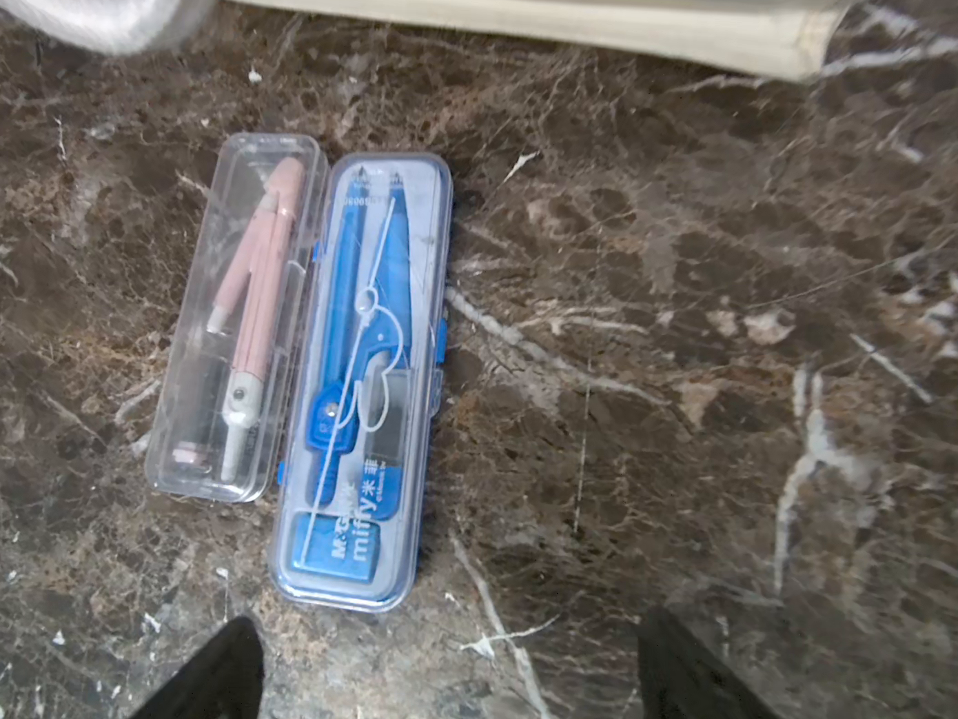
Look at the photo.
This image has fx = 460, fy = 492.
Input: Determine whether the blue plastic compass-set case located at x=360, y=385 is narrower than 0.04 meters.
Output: no
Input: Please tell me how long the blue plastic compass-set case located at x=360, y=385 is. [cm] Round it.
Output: 16 centimeters
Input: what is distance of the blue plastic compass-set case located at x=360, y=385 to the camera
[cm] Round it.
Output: 16 centimeters
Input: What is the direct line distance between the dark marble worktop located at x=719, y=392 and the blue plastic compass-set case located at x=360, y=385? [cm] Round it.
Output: 13 centimeters
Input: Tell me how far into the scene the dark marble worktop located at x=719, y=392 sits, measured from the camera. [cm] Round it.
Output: 16 centimeters
